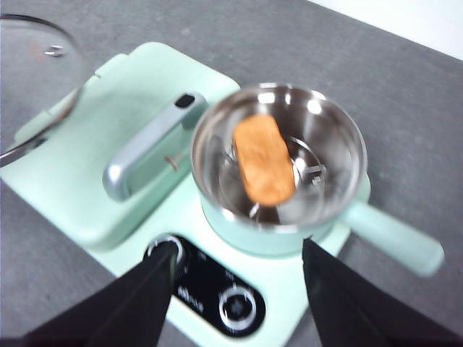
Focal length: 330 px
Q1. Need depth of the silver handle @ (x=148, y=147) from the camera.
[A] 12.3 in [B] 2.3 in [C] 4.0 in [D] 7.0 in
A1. [A] 12.3 in

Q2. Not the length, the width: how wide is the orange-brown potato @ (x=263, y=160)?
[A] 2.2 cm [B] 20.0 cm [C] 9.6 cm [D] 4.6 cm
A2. [D] 4.6 cm

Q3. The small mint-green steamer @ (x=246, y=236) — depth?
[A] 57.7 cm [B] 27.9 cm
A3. [B] 27.9 cm

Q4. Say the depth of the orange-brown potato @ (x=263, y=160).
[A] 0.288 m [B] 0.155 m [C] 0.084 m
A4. [A] 0.288 m

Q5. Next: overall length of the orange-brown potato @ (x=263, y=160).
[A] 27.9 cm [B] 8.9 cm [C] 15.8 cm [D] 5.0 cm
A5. [B] 8.9 cm

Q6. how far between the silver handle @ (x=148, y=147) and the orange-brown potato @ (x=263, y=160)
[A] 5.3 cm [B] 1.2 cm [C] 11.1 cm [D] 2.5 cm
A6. [C] 11.1 cm

